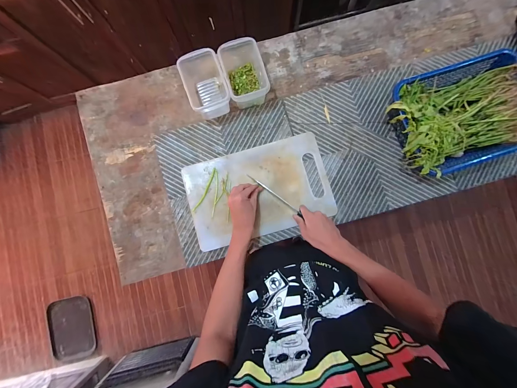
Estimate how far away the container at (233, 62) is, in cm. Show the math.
Edges: (233, 40), (255, 105)
True span ≈ 19.1 cm
Span in the image = √((255 - 233)² + (105 - 40)²) = 69 px
Focal length ≈ 220 px
Distance = focal length × true span / span in the image = 220 × 19.1 / 69 = 60.9 cm
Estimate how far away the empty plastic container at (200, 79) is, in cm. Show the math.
Edges: (193, 51), (216, 117)
True span ≈ 19.7 cm
Span in the image = √((216 - 193)² + (117 - 51)²) = 70 px
Distance = focal length × true span / span in the image = 220 × 19.7 / 70 = 61.9 cm
